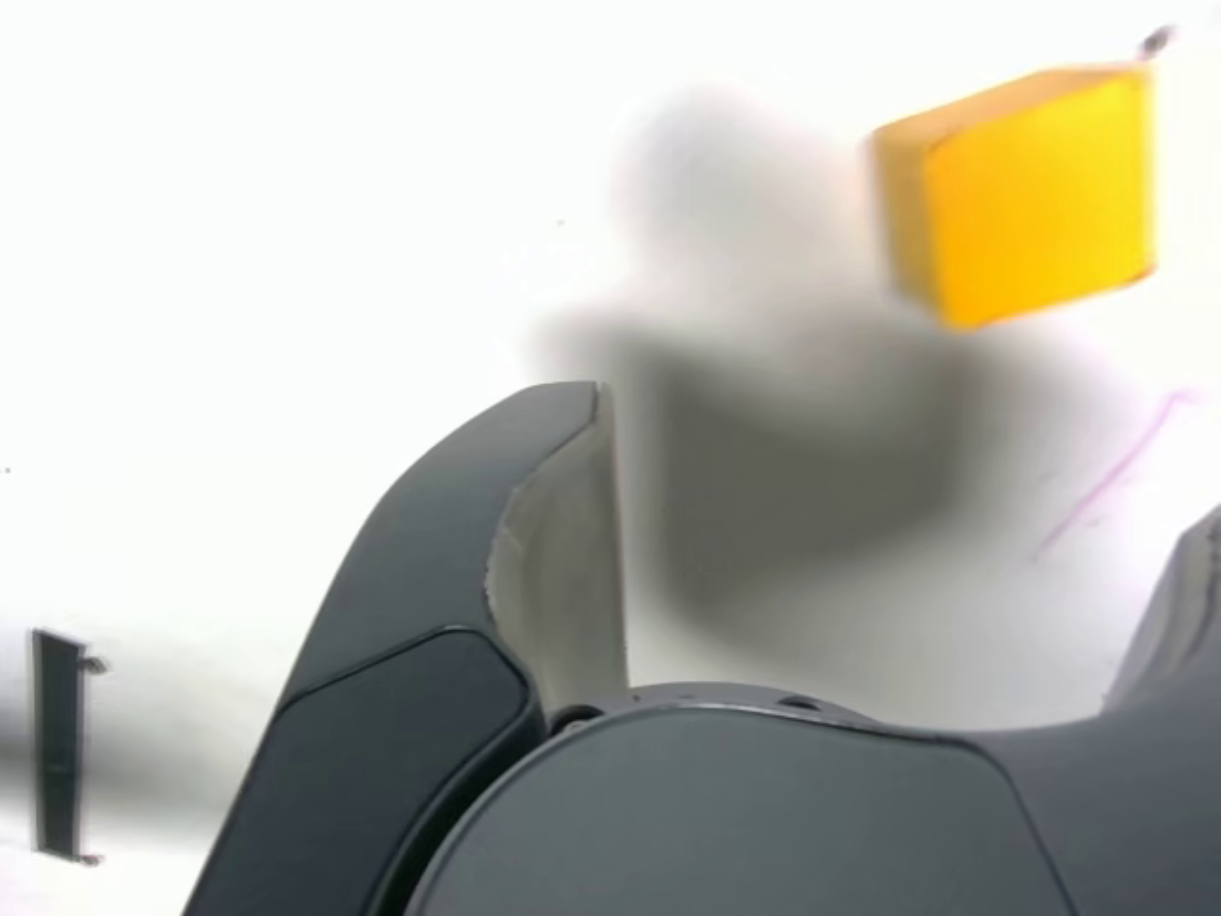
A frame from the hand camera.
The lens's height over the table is 7.7 inches.
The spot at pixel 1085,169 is 1.6 inches above the table.
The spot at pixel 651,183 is 0.0 inches above the table.
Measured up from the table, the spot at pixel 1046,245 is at 1.6 inches.
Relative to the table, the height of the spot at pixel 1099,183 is 1.6 inches.
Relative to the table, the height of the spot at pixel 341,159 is 0.0 inches.
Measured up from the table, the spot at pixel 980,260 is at 1.6 inches.
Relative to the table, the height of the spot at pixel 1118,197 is 1.6 inches.
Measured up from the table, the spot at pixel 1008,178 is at 1.6 inches.
